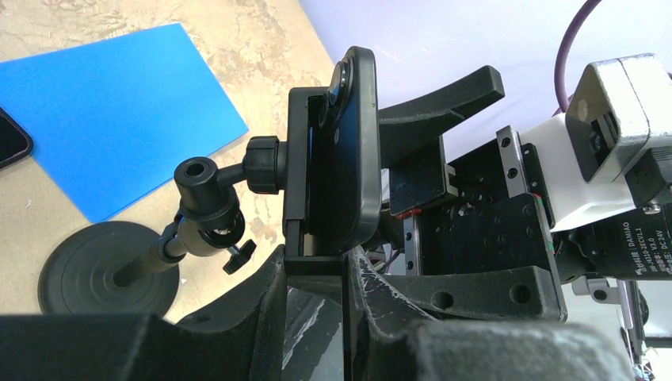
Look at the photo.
Prompt: How far do I need to slide sideways to line up with the black phone near <15, 139>?
Response: left by 27.0 cm

Prompt: What's the sideways correction so the jaws line up with the black stand near <110, 273>?
Response: left by 20.4 cm

Prompt: how far ahead along the gripper direction is the black phone near <15, 139>
Response: 14.7 cm

Prompt: Along the approach direction, how far must the gripper still advance to reach the black stand near <110, 273>?
Response: 7.4 cm

